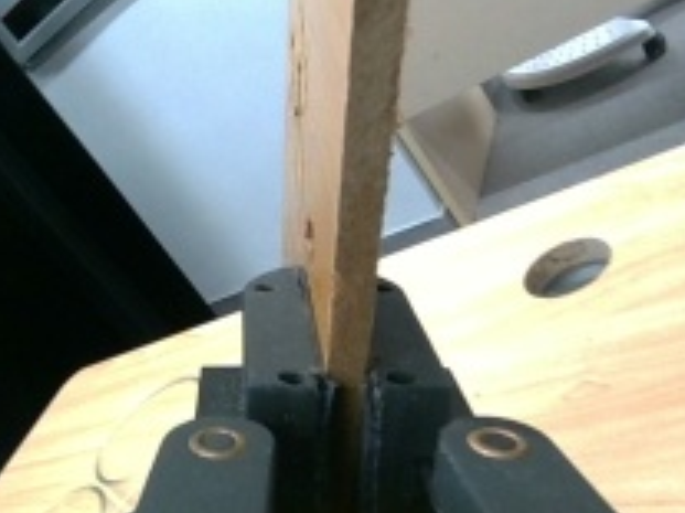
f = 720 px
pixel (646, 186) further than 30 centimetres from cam yep
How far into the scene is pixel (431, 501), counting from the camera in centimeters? roughly 7.7 centimetres
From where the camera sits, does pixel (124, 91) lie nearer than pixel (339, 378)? nope
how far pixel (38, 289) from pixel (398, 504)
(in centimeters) roughly 175.3 centimetres
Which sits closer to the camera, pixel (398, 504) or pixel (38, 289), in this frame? pixel (398, 504)
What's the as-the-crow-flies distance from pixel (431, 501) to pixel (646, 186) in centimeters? roughly 40.4 centimetres
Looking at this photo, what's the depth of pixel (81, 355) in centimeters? roughly 172.4 centimetres
